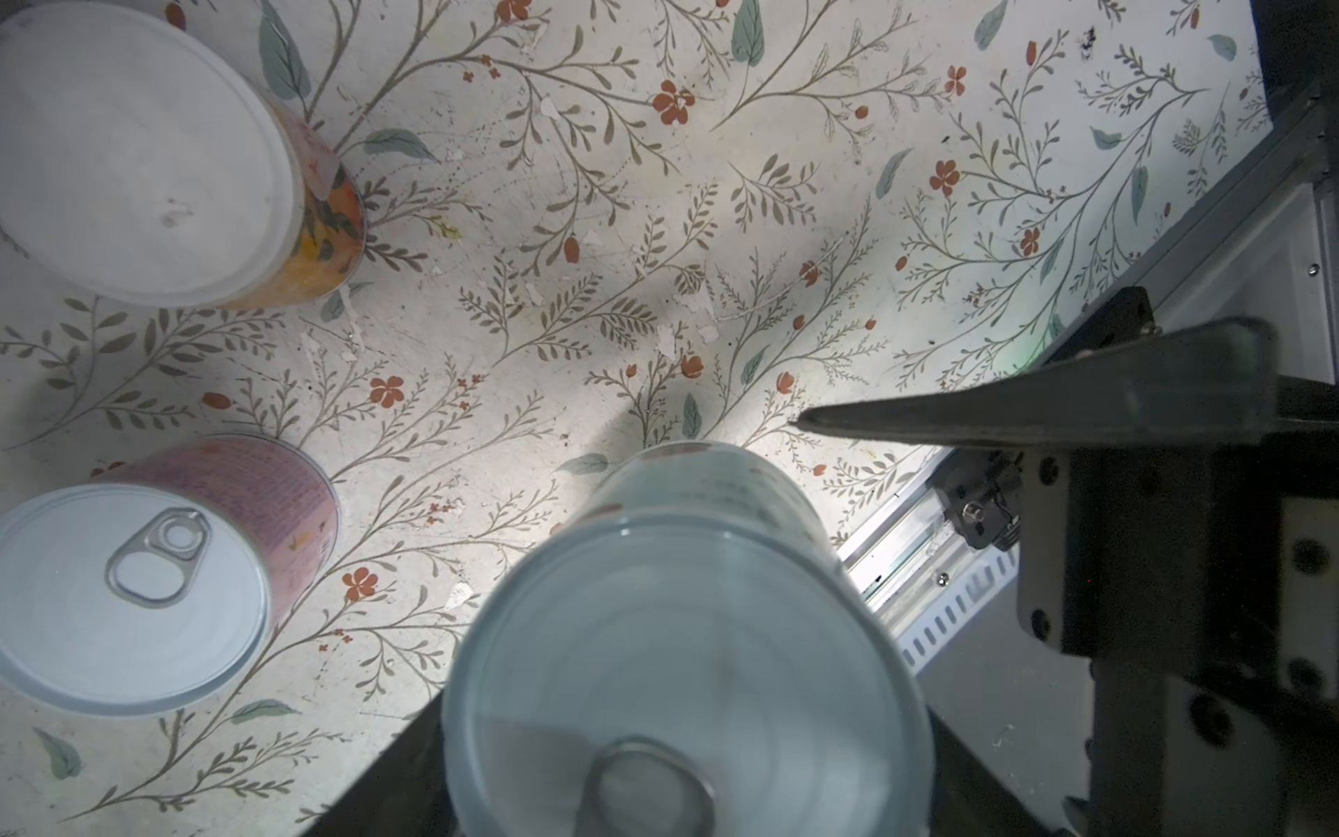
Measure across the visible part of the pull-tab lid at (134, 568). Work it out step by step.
Physical span ≈ 7.3 cm
Edge pixels: (134, 485), (134, 714)
Span in pixels = 714 − 485 = 229 px
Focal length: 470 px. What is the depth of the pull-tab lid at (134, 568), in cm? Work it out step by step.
Distance = focal length × physical span ÷ span in pixels = 470 × 7.3 ÷ 229 = 15.0 cm
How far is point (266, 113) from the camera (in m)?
0.126
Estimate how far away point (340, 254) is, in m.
0.172
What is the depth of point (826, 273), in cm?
26.0
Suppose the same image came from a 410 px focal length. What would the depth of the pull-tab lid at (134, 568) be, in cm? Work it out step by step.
Distance = focal length × physical span ÷ span in pixels = 410 × 7.3 ÷ 229 = 13.1 cm
